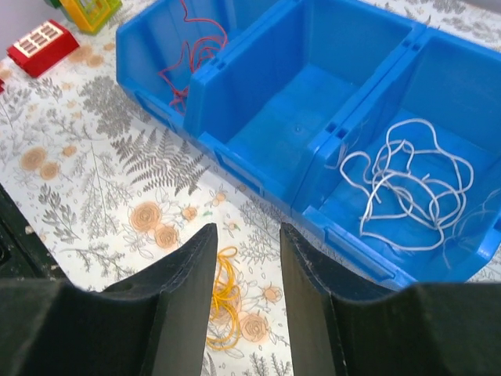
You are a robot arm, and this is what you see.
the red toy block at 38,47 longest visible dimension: 10.1 cm
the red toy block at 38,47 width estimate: 6.7 cm
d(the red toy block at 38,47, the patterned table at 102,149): 24.4 cm
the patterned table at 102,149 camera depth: 44.5 cm
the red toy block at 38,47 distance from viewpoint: 51.6 cm
